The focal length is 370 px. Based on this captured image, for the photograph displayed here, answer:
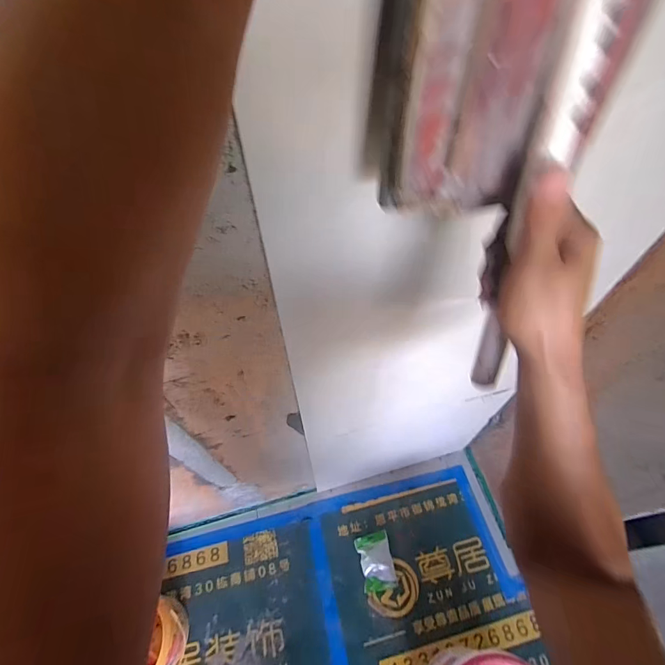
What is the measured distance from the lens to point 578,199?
2.067 ft

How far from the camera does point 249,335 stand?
0.529m

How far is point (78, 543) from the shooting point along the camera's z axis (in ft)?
0.371

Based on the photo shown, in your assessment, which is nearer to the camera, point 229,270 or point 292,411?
point 229,270

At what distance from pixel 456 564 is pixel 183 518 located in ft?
3.053

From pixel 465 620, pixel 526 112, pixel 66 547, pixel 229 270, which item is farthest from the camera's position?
pixel 465 620

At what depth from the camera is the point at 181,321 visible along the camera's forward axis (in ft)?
1.545

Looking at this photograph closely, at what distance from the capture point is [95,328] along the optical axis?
0.115 m

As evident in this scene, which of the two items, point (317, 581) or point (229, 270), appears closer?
point (229, 270)

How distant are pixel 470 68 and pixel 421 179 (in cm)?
7.1

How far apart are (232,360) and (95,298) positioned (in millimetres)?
468

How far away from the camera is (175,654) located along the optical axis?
1.029 meters

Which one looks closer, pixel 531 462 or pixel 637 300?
pixel 531 462

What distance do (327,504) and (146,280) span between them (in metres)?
1.383

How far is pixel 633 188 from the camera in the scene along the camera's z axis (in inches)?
22.38

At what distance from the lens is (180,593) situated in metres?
1.191

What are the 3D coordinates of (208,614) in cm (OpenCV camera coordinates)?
(-39.0, 89.1, 117.5)

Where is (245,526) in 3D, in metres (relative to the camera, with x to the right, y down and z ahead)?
(-0.308, 0.690, 1.325)

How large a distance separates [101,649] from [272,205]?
323 millimetres

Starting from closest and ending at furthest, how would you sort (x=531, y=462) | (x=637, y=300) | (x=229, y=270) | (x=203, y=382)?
(x=531, y=462) → (x=229, y=270) → (x=203, y=382) → (x=637, y=300)

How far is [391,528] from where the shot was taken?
1325 millimetres

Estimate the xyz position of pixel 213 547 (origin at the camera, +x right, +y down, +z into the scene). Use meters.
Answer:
(-0.409, 0.741, 1.284)

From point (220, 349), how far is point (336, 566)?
1057 millimetres
